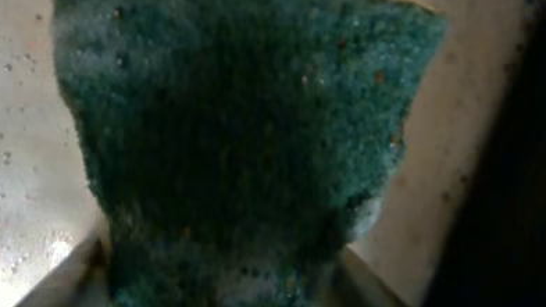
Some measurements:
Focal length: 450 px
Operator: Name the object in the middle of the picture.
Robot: a dark green sponge or scouring pad
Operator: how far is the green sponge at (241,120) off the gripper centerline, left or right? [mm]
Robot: right 5 mm
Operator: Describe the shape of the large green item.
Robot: It is roughly four-sided with uneven edges, and wider at the top than at the bottom.
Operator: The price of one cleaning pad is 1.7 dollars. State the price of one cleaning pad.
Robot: One cleaning pad costs 1.7 dollars.
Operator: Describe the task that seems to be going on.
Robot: It looks like a dirty, speckled surface is being scrubbed clean.
